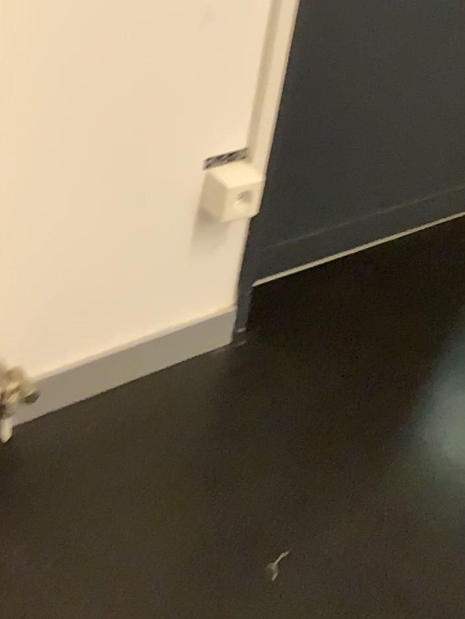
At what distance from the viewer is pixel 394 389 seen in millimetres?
1844

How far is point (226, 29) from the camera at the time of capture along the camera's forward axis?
1445mm

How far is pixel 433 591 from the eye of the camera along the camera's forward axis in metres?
1.52

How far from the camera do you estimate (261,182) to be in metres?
1.65

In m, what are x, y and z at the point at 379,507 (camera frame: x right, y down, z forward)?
(0.22, 0.30, 1.63)

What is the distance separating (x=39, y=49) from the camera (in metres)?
1.28

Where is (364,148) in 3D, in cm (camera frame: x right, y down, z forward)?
(25, -31, 198)

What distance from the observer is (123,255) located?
5.24 ft

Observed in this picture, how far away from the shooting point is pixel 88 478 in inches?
62.5

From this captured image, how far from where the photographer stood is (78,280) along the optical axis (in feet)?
5.15

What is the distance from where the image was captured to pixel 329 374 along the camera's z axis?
6.08ft

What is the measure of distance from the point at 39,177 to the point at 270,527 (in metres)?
0.61

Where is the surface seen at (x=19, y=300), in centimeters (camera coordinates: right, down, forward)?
(-31, -1, 152)
